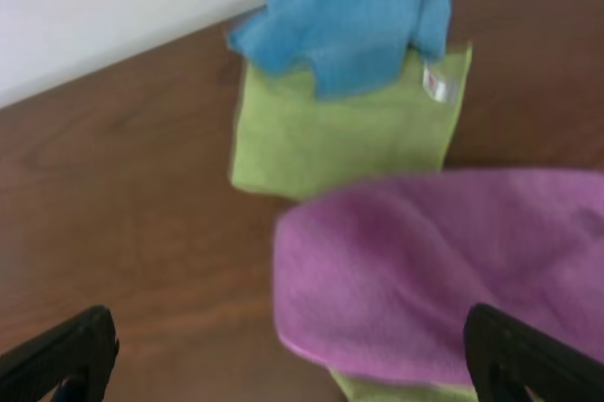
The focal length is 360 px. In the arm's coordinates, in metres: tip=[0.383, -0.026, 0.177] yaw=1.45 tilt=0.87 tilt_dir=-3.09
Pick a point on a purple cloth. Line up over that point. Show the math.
Purple cloth: at (407, 247)
Where the gripper would land: (332, 350)
Offset right in the picture ≈ 0.053 m
Offset up in the picture ≈ 0.065 m
Picture right, in the arm's axes = (cos(yaw), sin(yaw)) = (cos(1.45), sin(1.45)) = (0.121, 0.993)
Picture up, in the arm's axes = (-sin(yaw), cos(yaw)) = (-0.993, 0.121)
Move = offset right × picture right + offset up × picture up = 0.053 × (0.121, 0.993) + 0.065 × (-0.993, 0.121) = (-0.058, 0.060) m
Goal = tip + move = (0.383, -0.026) + (-0.058, 0.060) = (0.325, 0.034) m
Length of the move = √((-0.058)² + 0.060²) = 0.083 m
Lined up already (within 0.02 m)? 0.083 ≥ 0.02, so no
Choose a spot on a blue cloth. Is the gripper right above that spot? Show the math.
Blue cloth: at (346, 37)
Where the gripper would land: (332, 350)
Offset right in the picture ≈ 0.025 m
Offset up in the picture ≈ 0.254 m
Picture right, in the arm's axes = (cos(yaw), sin(yaw)) = (cos(1.45), sin(1.45)) = (0.121, 0.993)
Picture up, in the arm's axes = (-sin(yaw), cos(yaw)) = (-0.993, 0.121)
Move = offset right × picture right + offset up × picture up = 0.025 × (0.121, 0.993) + 0.254 × (-0.993, 0.121) = (-0.249, 0.056) m
Goal = tip + move = (0.383, -0.026) + (-0.249, 0.056) = (0.134, 0.030) m
Length of the move = √((-0.249)² + 0.056²) = 0.255 m
Lined up (within 0.02 m)? 0.255 ≥ 0.02, so no
